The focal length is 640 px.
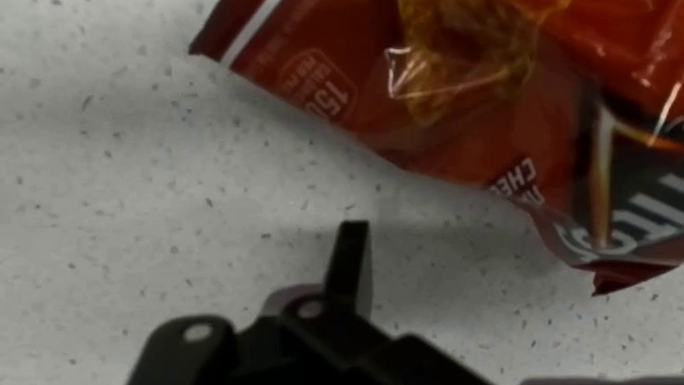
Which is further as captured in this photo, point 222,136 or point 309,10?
point 222,136

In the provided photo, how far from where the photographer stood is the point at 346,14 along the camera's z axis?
0.512 feet

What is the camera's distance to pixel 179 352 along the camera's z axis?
105 millimetres

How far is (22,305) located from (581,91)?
0.200m

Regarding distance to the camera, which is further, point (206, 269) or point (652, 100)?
point (206, 269)

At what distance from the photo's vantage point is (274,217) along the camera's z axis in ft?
0.681

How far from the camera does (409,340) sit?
97 mm

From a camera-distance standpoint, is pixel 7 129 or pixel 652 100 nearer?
pixel 652 100

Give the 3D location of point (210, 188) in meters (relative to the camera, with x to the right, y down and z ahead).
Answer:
(-0.040, -0.001, 0.205)

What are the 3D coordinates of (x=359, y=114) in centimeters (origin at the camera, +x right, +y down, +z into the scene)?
(0.5, -2.0, 16.6)

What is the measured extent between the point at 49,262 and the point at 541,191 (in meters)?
0.164

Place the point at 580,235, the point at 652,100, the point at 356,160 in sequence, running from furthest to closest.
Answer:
the point at 356,160, the point at 580,235, the point at 652,100

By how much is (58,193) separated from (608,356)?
19.1cm

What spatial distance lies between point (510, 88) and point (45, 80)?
0.443ft

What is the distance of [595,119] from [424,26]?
0.047 m

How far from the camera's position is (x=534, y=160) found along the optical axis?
0.456ft

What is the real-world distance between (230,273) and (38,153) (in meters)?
0.068

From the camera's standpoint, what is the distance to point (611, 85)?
11.3 centimetres

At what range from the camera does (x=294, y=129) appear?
7.60 inches

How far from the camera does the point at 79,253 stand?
22.1 centimetres

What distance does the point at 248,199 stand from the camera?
0.206 metres

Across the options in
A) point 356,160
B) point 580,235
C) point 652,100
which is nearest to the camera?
point 652,100

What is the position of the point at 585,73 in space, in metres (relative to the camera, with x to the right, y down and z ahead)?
(0.046, -0.023, 0.116)
